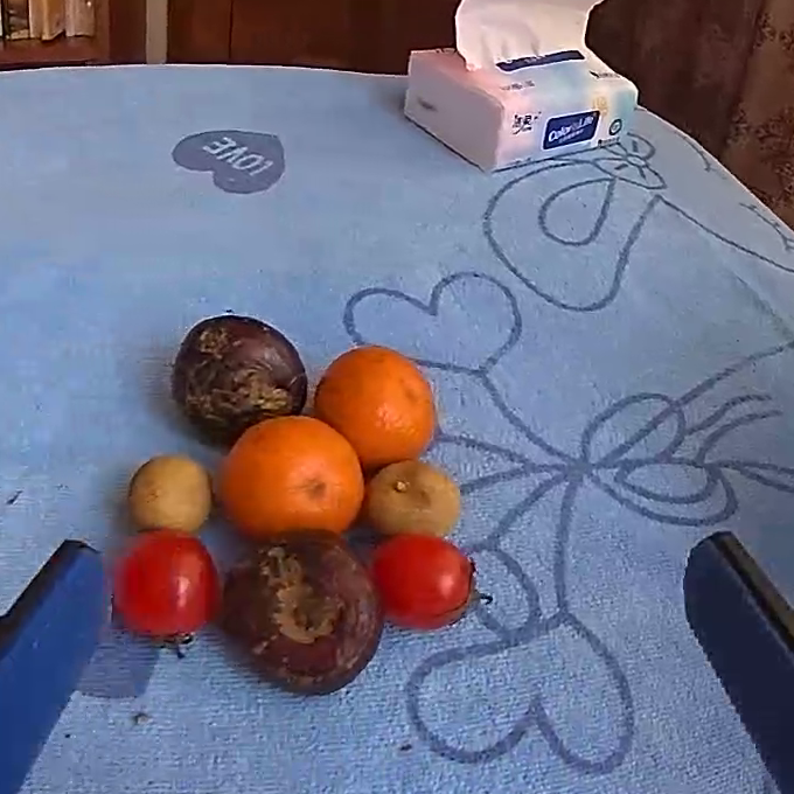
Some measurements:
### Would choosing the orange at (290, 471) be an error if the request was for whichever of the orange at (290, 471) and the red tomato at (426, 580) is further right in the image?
yes

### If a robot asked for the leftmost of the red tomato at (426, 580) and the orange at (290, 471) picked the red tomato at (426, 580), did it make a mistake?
yes

